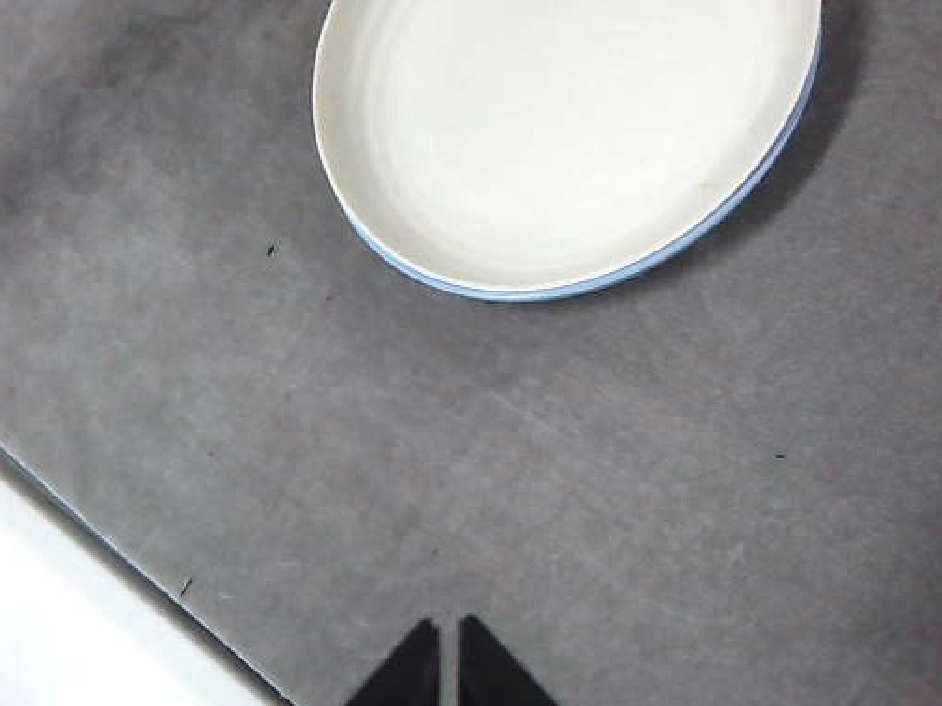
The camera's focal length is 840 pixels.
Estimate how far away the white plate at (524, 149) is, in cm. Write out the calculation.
Actual span ~ 18.9 cm
Edges: (319, 149), (779, 149)
Span in pixels = 779 - 319 = 460 px
Distance = focal length * actual span / span in pixels = 840 * 18.9 / 460 = 34.5 cm
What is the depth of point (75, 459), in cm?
40.2
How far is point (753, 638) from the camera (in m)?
0.281
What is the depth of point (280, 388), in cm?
37.2
